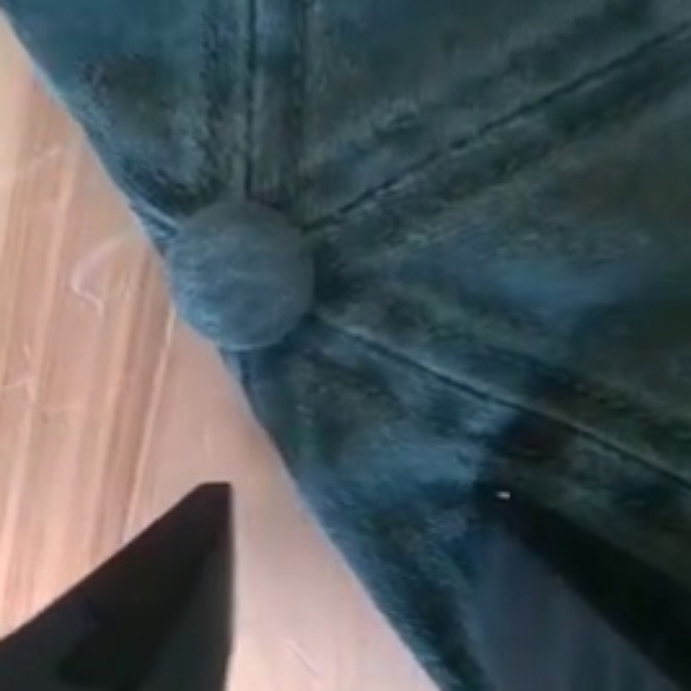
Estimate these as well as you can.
If the hat is struck on the side facing away from the top button at (239, 254), which way does it get knocked from the camera's view, right or left?
left
In a left-right flipped copy of this picture, which side would the hat be on relative to the top button at (239, 254), right or left?
left
